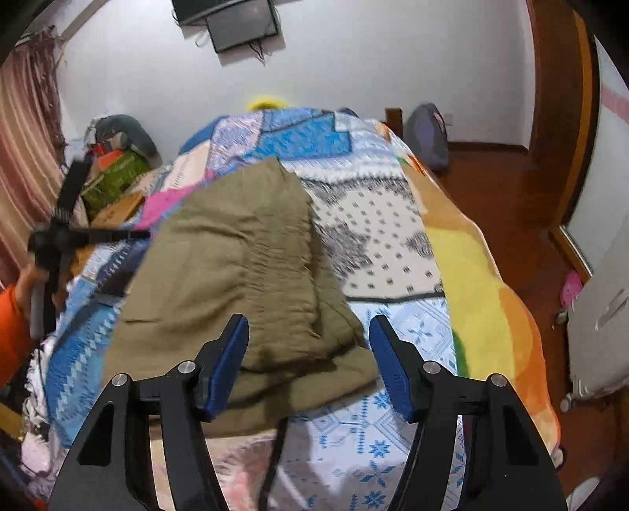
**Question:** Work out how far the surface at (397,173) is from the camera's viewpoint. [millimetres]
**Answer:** 345 millimeters

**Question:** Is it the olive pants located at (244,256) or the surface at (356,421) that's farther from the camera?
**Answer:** The olive pants located at (244,256)

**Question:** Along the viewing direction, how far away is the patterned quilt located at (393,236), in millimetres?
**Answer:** 261 millimeters

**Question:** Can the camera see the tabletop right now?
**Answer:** No

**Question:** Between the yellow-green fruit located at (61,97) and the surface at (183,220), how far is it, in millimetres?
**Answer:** Not in this picture

